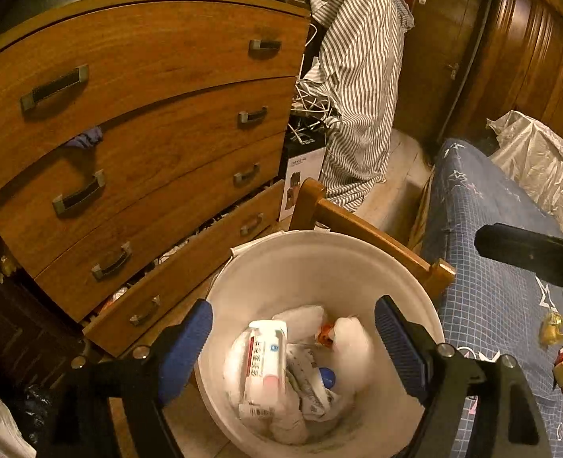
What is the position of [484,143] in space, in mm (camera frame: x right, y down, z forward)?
(1422, -633, 1210)

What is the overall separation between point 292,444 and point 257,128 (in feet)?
2.126

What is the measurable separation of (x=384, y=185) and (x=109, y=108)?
1.409 m

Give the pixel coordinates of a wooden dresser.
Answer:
(153, 136)

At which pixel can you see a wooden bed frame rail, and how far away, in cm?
(372,235), 30.2 cm

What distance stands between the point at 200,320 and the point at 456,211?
1.802 ft

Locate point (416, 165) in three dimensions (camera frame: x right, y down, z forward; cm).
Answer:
(106.5, -51.7, 169.4)

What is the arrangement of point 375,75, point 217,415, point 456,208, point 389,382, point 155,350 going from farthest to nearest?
point 375,75 > point 456,208 > point 389,382 > point 217,415 > point 155,350

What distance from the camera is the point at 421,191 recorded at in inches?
55.93

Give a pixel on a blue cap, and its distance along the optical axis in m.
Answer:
(327, 377), 0.294 m

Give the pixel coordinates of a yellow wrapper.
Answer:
(553, 327)

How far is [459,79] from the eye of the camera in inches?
59.65

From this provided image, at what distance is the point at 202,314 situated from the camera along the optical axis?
0.097 meters

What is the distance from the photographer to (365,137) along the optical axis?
3.488ft

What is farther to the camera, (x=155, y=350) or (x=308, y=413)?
(x=308, y=413)

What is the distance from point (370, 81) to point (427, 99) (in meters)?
1.439

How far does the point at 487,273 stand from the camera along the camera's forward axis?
0.309 metres

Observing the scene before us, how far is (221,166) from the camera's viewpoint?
56.6cm

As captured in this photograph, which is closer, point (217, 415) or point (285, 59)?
point (217, 415)

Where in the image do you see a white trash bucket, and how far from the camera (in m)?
(292, 263), 0.280 m

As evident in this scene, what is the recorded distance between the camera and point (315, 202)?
1.069ft

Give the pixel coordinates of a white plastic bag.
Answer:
(547,172)

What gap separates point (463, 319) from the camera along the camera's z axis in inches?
9.48
